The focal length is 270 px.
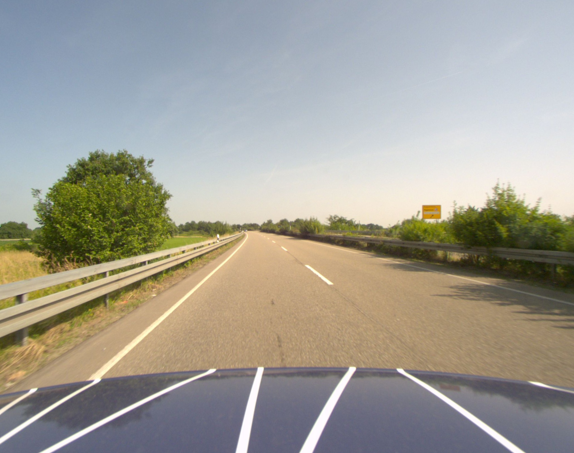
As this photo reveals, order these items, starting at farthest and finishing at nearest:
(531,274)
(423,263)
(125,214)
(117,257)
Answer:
1. (423,263)
2. (125,214)
3. (117,257)
4. (531,274)

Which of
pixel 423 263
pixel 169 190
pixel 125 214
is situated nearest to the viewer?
pixel 125 214

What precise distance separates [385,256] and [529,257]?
8.16 m

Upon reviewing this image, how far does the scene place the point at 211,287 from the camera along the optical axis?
784 cm

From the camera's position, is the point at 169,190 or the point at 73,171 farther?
the point at 169,190

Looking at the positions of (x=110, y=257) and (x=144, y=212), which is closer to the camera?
(x=110, y=257)

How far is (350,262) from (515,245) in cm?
589

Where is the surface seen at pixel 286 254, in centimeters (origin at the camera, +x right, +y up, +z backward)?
(-16, -181, -1762)

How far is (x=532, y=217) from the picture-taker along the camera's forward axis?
8.69 meters

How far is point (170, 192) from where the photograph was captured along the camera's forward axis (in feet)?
145

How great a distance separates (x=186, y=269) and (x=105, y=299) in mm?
6472

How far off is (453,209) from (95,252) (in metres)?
12.7

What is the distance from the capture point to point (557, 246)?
750 cm

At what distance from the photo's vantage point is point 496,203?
31.2 feet

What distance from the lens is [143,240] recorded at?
11009mm

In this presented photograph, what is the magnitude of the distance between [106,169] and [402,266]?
4018 centimetres

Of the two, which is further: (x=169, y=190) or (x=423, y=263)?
(x=169, y=190)

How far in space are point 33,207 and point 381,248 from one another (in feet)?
57.3

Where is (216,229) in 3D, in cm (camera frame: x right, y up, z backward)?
(-1616, -58, -5896)

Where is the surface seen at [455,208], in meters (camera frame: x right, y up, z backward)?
(5.87, 0.64, -10.31)

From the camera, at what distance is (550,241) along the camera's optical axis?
756cm

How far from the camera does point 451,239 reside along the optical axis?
408 inches

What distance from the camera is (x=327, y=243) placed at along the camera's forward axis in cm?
2925
